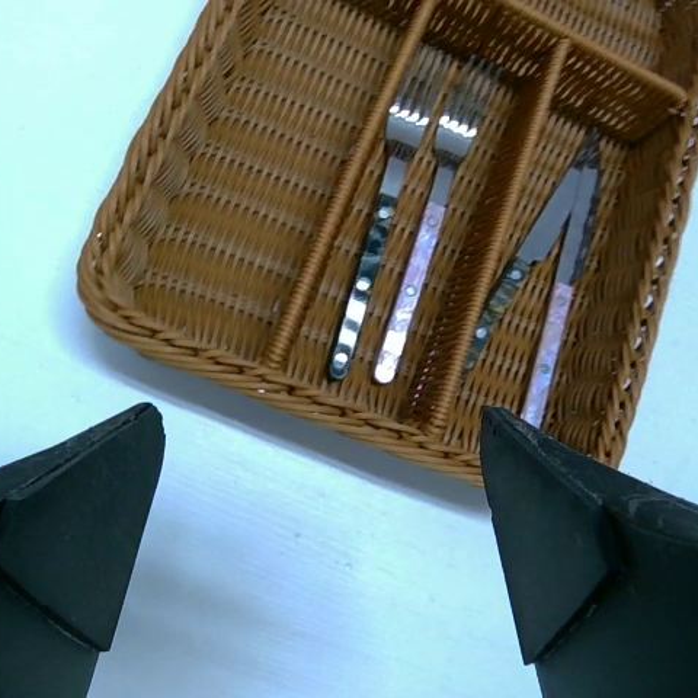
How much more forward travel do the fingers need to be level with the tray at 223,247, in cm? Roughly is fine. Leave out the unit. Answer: 17
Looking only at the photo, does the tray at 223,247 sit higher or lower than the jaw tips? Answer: higher
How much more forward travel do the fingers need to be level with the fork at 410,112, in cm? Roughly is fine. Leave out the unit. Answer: 26
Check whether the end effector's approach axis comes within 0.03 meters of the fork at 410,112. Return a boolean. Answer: false
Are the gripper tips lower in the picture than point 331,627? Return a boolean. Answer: false
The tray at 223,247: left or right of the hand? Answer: left
